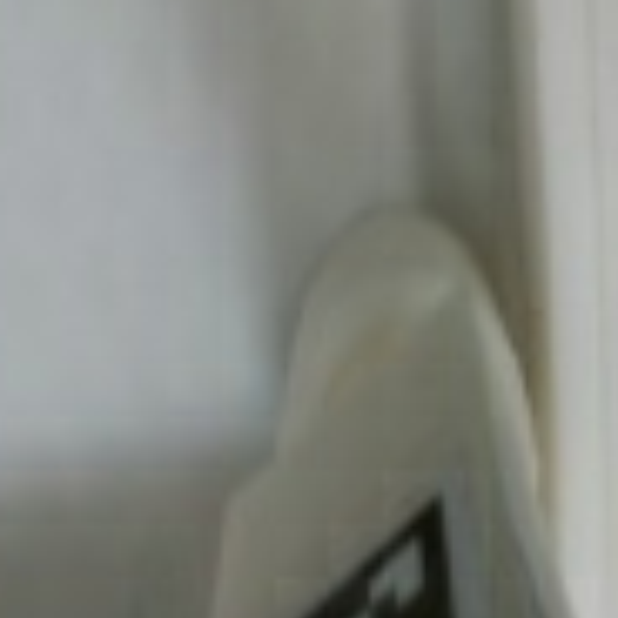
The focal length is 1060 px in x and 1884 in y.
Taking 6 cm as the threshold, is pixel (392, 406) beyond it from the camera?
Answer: yep
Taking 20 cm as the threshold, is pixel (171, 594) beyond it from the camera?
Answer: nope
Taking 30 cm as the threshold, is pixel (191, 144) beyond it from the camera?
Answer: nope
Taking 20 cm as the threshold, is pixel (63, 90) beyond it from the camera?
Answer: nope
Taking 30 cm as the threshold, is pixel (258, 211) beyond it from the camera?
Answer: nope
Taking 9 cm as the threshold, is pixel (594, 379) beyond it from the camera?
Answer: yep
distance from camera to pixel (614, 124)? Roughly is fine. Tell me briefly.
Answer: In camera coordinates, pixel (614, 124) has a depth of 12 cm.
